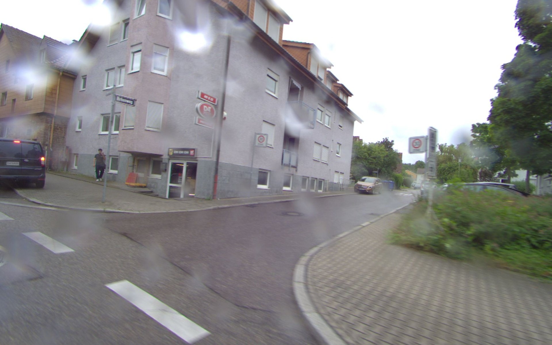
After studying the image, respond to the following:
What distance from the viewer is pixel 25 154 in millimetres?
10083

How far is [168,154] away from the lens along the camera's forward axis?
14054 millimetres

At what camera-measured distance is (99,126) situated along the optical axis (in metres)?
18.2

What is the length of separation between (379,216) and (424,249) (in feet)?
15.6

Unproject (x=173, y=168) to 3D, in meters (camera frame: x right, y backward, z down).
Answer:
(-5.28, -14.40, -0.58)

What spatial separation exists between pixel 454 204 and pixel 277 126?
35.7 feet

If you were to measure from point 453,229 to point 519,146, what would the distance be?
1212 cm

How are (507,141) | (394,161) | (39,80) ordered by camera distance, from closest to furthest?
1. (507,141)
2. (39,80)
3. (394,161)

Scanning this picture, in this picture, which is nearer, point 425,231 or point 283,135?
point 425,231

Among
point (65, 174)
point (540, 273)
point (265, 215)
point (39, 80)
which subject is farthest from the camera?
point (39, 80)

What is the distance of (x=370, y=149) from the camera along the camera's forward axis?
40.9 m

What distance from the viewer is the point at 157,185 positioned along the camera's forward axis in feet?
48.0

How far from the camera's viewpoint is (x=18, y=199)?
349 inches

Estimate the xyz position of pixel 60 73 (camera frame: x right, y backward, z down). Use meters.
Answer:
(-14.94, -19.56, -7.09)

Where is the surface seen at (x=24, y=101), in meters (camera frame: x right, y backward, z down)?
(-19.20, -21.50, -5.74)

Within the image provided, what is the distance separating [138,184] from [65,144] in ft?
34.1

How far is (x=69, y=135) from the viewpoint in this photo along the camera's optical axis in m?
20.5

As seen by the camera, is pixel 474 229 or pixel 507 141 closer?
pixel 474 229

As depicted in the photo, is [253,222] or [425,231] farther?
[253,222]

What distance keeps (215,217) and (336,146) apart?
21.3m

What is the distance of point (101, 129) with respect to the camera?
18.2 meters

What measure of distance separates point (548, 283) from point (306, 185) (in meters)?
15.5

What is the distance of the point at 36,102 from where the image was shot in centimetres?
2005
